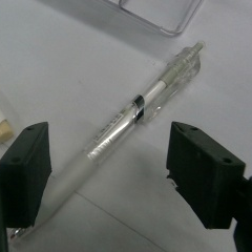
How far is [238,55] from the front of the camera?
0.154 meters

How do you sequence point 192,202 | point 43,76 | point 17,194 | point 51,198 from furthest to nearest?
point 43,76 → point 51,198 → point 192,202 → point 17,194

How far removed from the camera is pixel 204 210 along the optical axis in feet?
0.259

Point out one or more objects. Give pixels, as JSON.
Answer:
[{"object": "clear plastic organiser", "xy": [150, 14]}]

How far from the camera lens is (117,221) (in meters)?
0.115

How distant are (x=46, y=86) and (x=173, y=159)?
0.268 feet

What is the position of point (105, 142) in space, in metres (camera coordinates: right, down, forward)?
(-0.011, 0.008, 0.117)

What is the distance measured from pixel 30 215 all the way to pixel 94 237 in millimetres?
53

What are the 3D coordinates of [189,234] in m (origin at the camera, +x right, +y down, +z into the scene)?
(0.031, 0.054, 0.120)

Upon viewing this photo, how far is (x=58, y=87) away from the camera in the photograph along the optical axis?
12.9 cm

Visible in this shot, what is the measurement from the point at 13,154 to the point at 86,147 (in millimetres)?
53

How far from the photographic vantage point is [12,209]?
65 millimetres

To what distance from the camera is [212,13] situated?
16.0 cm

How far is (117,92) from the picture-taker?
0.441 feet

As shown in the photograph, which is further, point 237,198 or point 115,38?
point 115,38

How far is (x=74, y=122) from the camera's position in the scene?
12.5 cm

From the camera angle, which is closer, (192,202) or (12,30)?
(192,202)

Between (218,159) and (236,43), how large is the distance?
0.365 feet
